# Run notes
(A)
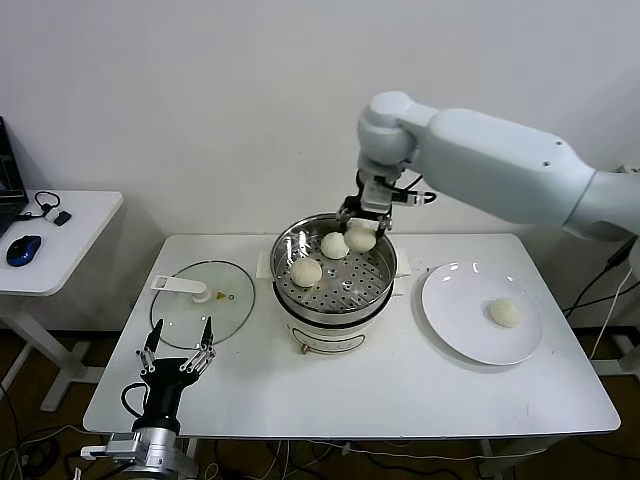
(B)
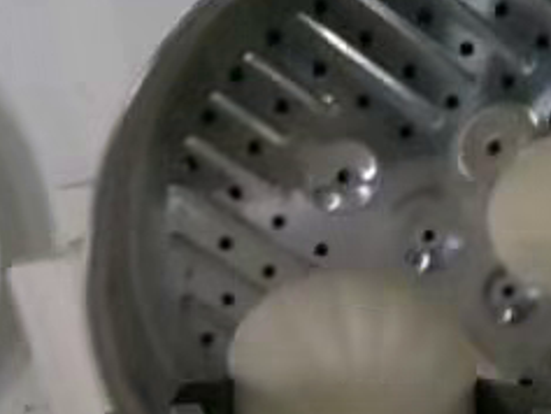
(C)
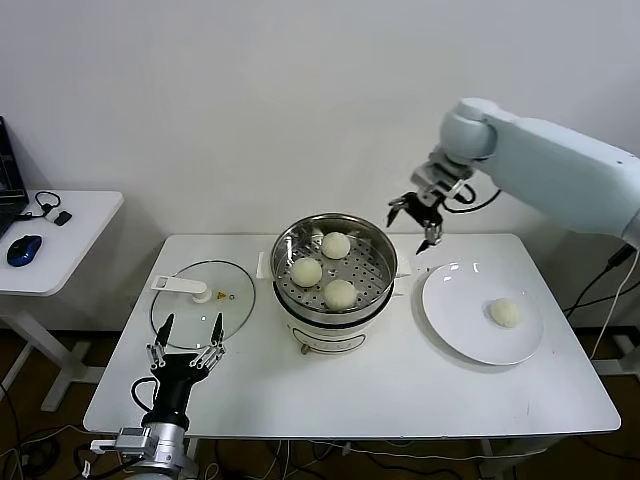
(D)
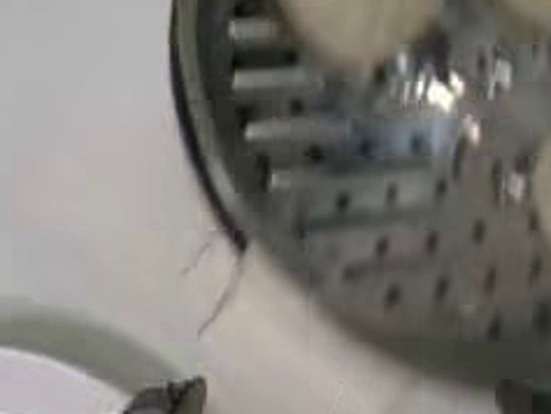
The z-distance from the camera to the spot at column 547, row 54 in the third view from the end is 34.3 centimeters.
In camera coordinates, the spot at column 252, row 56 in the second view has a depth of 33.9 centimeters.
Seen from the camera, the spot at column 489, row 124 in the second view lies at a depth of 35.0 centimeters.
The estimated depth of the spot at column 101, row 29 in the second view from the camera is 47.7 centimeters.
